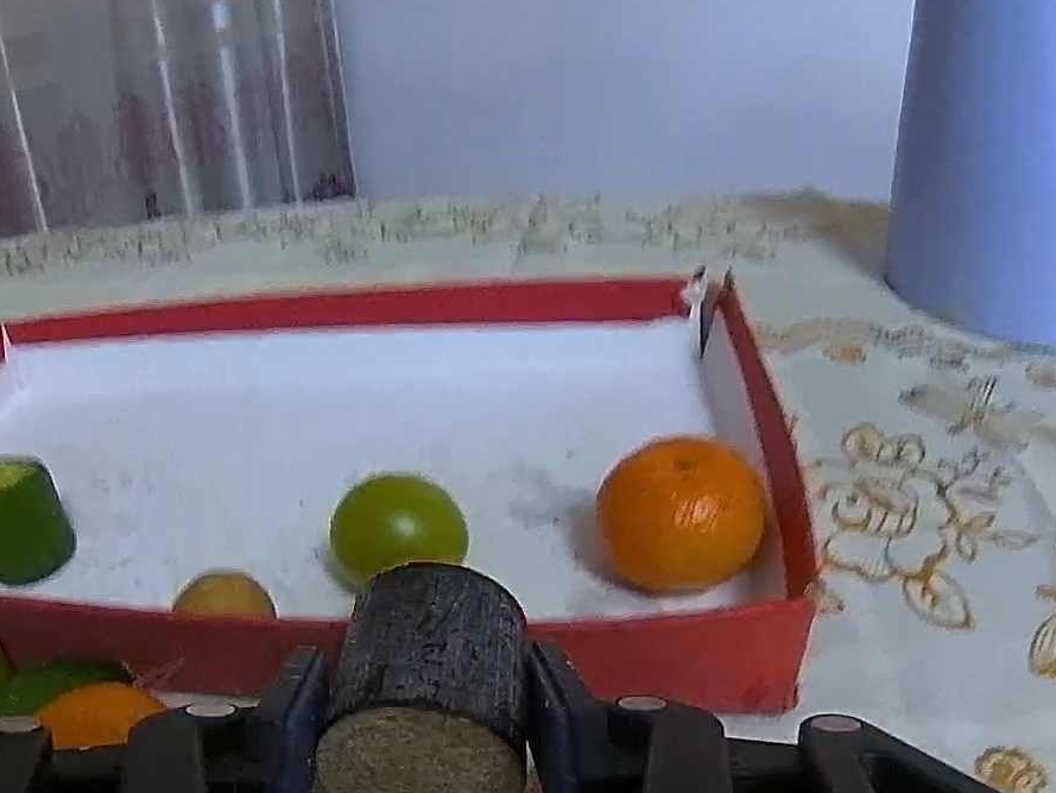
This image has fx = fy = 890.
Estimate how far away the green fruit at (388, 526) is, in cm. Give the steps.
Actual size ≈ 3.6 cm
Opposite edges: (328, 543), (459, 507)
Apparent size = sqrt((459 - 328)^2 + (543 - 507)^2) = 136 px
Distance from the camera = focal length * actual size / apparent size = 890 * 3.6 / 136 = 23.6 cm
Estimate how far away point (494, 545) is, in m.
0.261
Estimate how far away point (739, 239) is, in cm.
49.7
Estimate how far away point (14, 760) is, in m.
0.079
